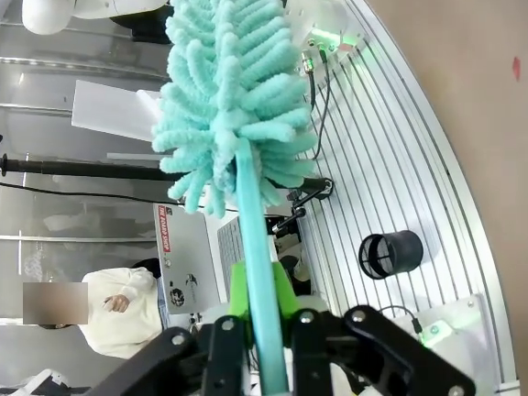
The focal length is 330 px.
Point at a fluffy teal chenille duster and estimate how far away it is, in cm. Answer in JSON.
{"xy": [236, 88], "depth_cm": 14.0}
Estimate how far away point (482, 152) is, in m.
0.373
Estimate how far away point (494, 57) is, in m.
0.342
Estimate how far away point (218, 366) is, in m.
0.083
